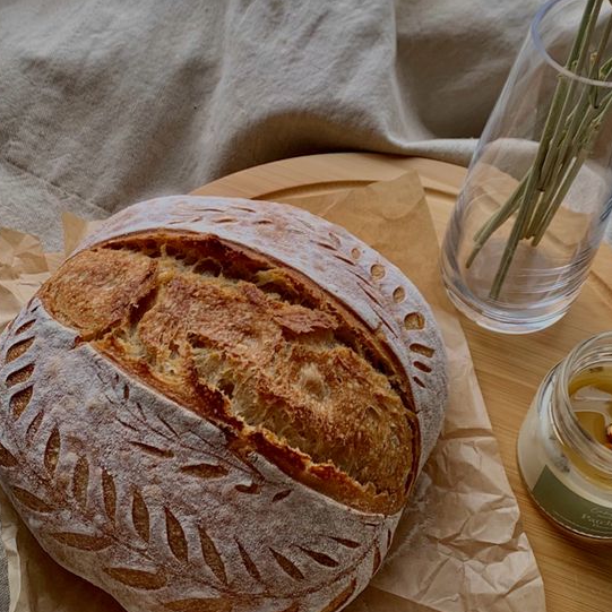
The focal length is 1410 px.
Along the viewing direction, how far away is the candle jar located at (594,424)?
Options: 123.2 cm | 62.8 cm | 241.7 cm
62.8 cm
